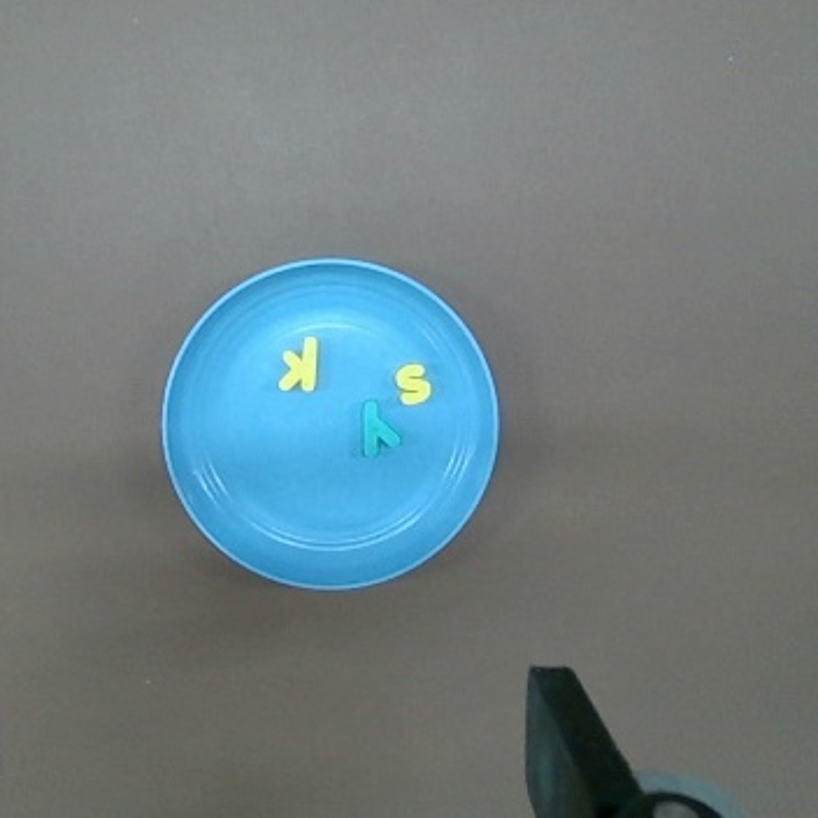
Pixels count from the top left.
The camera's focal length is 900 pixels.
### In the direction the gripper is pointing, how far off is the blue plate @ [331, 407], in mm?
~383 mm

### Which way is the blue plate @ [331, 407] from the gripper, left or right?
Right

